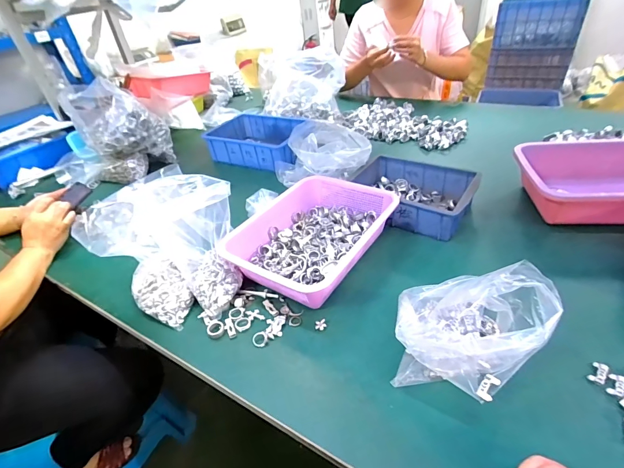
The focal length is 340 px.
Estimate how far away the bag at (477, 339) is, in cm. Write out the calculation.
Endpoints: (395, 326), (557, 326)
Real size ≈ 20.7 cm
Size in pixels = 557 − 395 = 162 px
Depth = focal length × real size / size in pixels = 340 × 20.7 / 162 = 43.4 cm
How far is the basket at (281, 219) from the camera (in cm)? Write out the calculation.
Endpoints: (217, 251), (398, 197)
Real size ≈ 35.3 cm
Size in pixels = √((398 − 217)² + (251 − 197)²) = 189 px
Depth = focal length × real size / size in pixels = 340 × 35.3 / 189 = 63.5 cm
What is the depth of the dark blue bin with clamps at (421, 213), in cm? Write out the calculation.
Endpoints: (351, 180), (472, 201)
Real size ≈ 26.4 cm
Size in pixels = √((472 − 351)² + (201 − 180)²) = 123 px
Depth = focal length × real size / size in pixels = 340 × 26.4 / 123 = 73.0 cm
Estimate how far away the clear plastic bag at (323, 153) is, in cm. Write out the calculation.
Endpoints: (275, 163), (371, 148)
Real size ≈ 24.7 cm
Size in pixels = √((371 − 275)² + (163 − 148)²) = 97 px
Depth = focal length × real size / size in pixels = 340 × 24.7 / 97 = 86.6 cm
